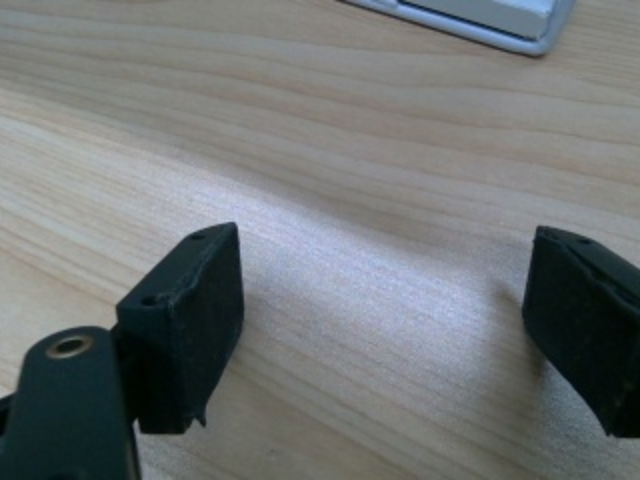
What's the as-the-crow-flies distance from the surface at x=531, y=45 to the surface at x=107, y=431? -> ~6.2 inches
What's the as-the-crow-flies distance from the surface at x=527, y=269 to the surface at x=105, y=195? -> ~4.6 inches
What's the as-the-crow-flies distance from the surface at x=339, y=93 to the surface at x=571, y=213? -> ~3.1 inches
